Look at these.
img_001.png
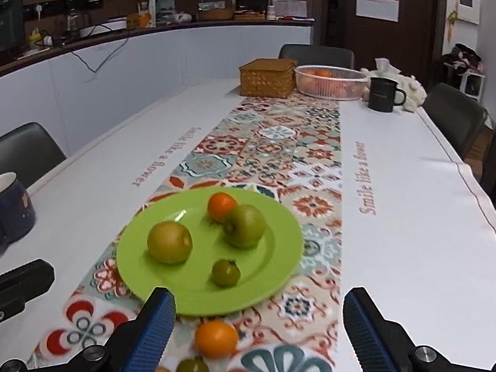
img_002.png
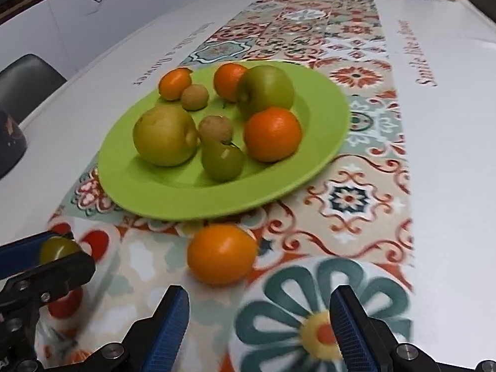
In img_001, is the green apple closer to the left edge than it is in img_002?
No.
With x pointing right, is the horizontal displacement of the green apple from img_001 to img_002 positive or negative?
Negative.
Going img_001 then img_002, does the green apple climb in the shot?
Yes.
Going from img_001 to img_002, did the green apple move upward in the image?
Yes.
